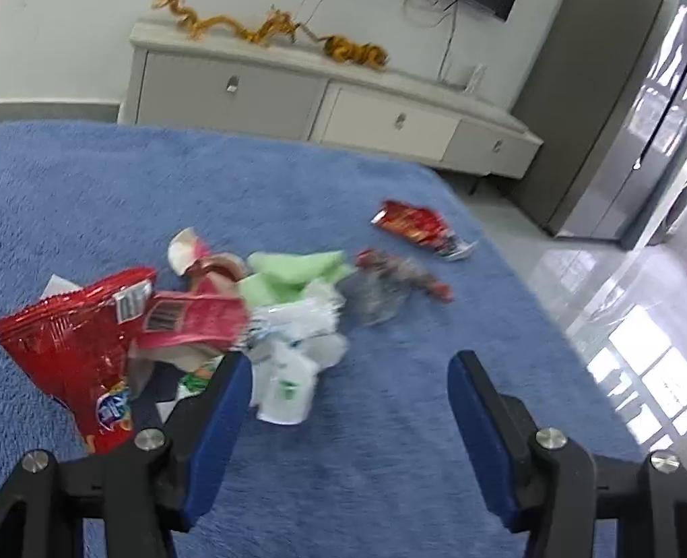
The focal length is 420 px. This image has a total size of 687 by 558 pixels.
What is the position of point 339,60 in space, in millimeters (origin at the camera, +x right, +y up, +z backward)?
(-16, 774, -1325)

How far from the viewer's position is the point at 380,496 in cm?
20.4

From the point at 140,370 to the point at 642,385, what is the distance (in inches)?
63.75

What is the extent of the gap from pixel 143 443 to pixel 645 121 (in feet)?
7.308

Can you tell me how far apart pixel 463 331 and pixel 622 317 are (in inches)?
66.57

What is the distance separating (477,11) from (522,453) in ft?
6.433

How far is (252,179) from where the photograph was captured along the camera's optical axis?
393 mm

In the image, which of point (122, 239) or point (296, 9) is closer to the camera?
point (122, 239)

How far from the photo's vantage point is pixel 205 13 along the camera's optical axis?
1.139 m

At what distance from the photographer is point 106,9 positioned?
38.49 inches

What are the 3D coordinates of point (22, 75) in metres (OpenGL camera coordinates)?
(-1.140, 0.684, -0.992)

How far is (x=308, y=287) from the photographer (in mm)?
230

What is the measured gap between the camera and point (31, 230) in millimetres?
249

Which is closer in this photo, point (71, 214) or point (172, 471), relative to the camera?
point (172, 471)

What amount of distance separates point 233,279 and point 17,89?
4.883ft

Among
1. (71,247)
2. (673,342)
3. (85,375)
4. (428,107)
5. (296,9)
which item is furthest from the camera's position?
(673,342)

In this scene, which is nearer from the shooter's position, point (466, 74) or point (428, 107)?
point (428, 107)

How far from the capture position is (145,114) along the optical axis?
1060 mm

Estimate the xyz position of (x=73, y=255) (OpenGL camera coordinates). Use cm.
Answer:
(-19.3, 1.3, -25.0)

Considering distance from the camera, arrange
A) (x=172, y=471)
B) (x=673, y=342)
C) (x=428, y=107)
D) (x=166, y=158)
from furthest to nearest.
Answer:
(x=673, y=342), (x=428, y=107), (x=166, y=158), (x=172, y=471)

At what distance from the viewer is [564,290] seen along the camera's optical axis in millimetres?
1531

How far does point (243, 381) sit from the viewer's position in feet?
0.362

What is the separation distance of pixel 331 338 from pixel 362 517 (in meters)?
0.099
